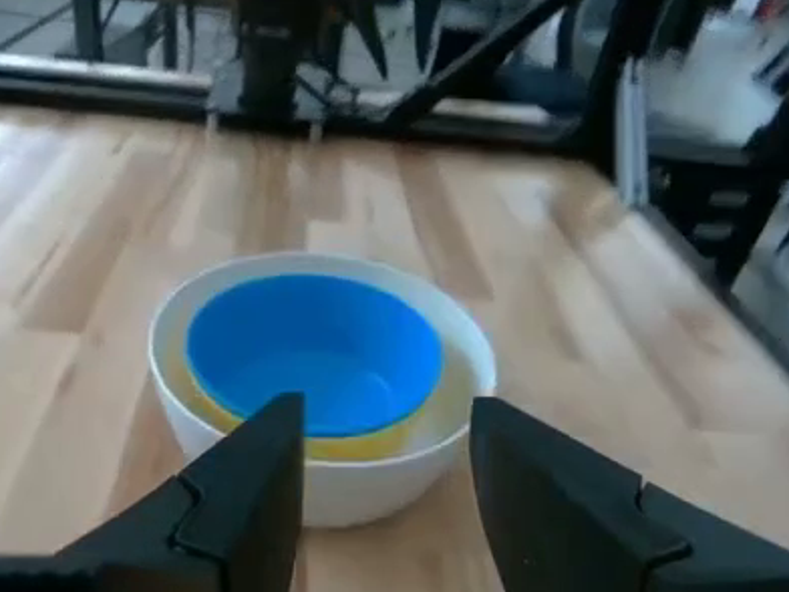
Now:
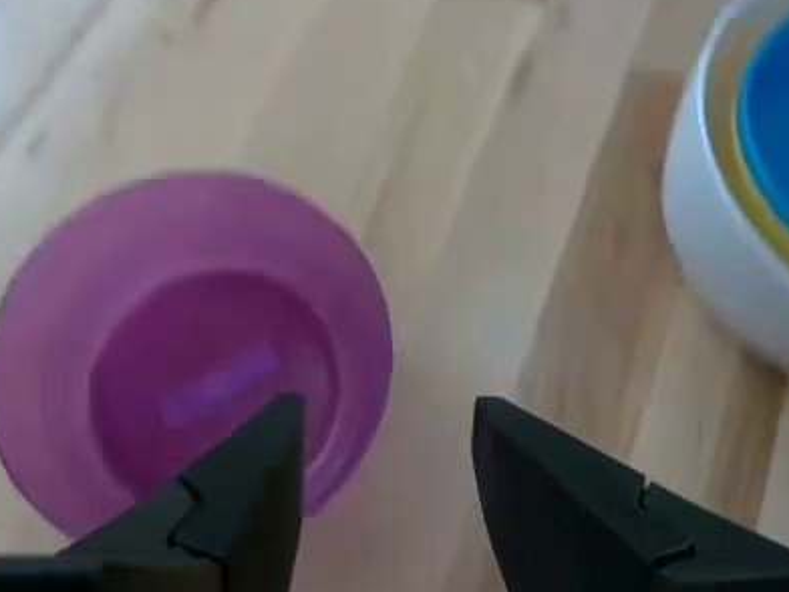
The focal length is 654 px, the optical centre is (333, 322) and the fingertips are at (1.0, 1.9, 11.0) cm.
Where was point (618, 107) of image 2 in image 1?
[145, 389]
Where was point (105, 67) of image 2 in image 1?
out of view
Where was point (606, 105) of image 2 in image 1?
[135, 389]
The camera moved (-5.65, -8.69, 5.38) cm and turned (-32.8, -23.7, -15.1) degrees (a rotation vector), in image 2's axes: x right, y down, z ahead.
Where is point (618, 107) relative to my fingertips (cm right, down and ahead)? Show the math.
In image 1: (145, 389)
Lens distortion: small
Without the rotation = (145, 389) rotated by (32.8, 23.7, 15.1) degrees = (463, -28)
Disparity in x = 463 - 618 = -155 px
Pixels from centre = 463 - 333 = 130 px
Depth = (focal length × move right - pixels from centre × move ahead) / disparity = (654 × (-5.65) - 130 × 5.38) / (-155) = (-3695.1 - 699.4) / (-155) = -4394.5 / (-155) = 28.4 cm
Right of the camera = (x - centre x) × depth / focal length = (618 - 333) × 28.4 / 654 = 12.4 cm
Down from the camera = (y - centre y) × depth / focal length = (107 - 322) × 28.4 / 654 = -9.3 cm
Offset = (right, down, depth) - fingertips = (12.4, -9.3, 28.4) - (1.0, 1.9, 11.0) = (11.4, -11.2, 17.4) cm
Would the fingertips close on that exact spot? no
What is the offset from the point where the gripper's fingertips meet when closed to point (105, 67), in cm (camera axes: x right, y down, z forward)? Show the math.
In image 1: out of view, so can't triangulate
Depth by eye ≈ 29.3 cm
Right of the camera = (x - centre x) × depth / focal length = (105 - 333) × 29.3 / 654 = -10.2 cm
Down from the camera = (y - centre y) × depth / focal length = (67 - 322) × 29.3 / 654 = -11.4 cm
Offset = (right, down, depth) - fingertips = (-10.2, -11.4, 29.3) - (1.0, 1.9, 11.0) = (-11.2, -13.3, 18.3) cm
Would the fingertips close on that exact spot? no
